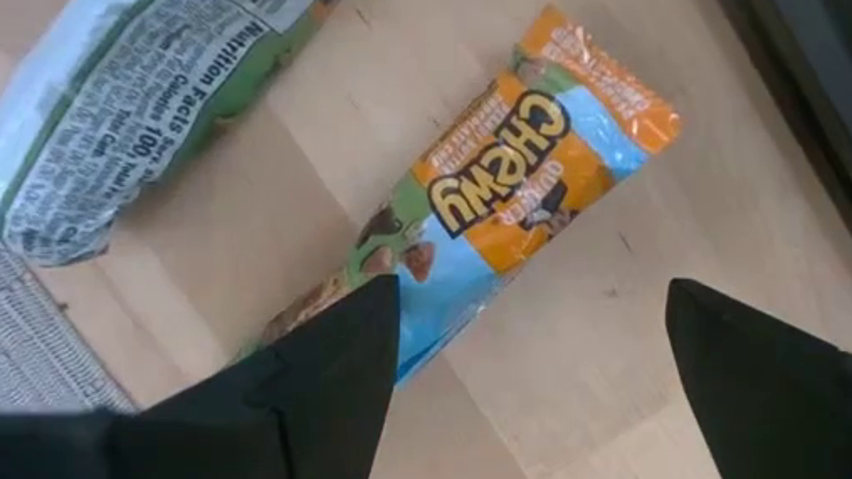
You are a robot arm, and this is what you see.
[request] If this photo were flipped left-to-right, on which side would the white-backed bar at x=143, y=76 appear, right or left?
[reply] Right.
[request] Sweeping your gaze from the left side of the picture, which of the white-backed bar at x=143, y=76 or the orange bar at x=521, y=184 would you notice earlier?
[reply] The white-backed bar.
[request] With scissors working up from the picture's bottom, which of the white-backed bar at x=143, y=76 or the orange bar at x=521, y=184 do they reach first?
[reply] The orange bar.
